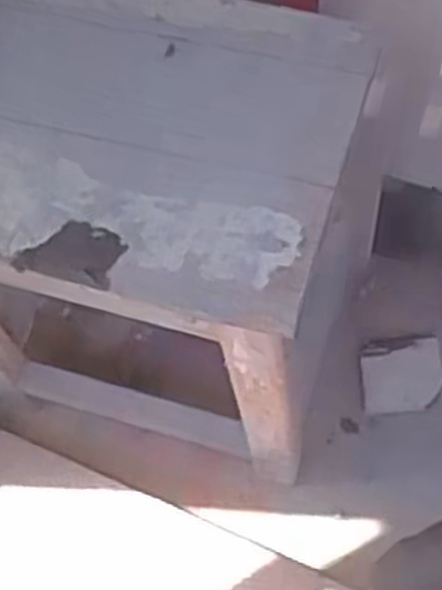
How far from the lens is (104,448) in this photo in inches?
35.05

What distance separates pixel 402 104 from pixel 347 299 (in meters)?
0.319

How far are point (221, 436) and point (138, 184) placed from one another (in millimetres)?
357

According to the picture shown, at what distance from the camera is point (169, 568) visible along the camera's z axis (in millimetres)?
822

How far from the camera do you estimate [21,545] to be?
851 mm

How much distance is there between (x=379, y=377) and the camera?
925mm

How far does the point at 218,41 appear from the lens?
617mm

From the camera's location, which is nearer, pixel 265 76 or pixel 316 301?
pixel 265 76

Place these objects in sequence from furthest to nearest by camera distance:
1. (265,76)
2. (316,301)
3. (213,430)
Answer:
(316,301)
(213,430)
(265,76)

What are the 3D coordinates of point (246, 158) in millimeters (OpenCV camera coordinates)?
(18, -94, 577)

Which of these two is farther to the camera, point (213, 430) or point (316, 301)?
point (316, 301)

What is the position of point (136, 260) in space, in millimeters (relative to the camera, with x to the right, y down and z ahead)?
(-54, -23, 557)

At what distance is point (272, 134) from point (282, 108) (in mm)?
22

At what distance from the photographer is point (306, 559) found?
2.860 feet

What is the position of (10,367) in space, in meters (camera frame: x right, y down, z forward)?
(-0.205, 0.070, 0.847)

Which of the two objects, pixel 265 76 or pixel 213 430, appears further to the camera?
pixel 213 430

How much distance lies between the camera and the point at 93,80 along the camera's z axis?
615 millimetres

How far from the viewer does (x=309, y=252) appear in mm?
552

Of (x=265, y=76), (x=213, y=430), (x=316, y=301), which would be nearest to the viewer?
(x=265, y=76)

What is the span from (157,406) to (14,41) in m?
0.382

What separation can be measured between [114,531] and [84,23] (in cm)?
47.9

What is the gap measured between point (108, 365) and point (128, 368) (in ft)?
0.073

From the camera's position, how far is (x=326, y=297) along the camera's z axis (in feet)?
3.132
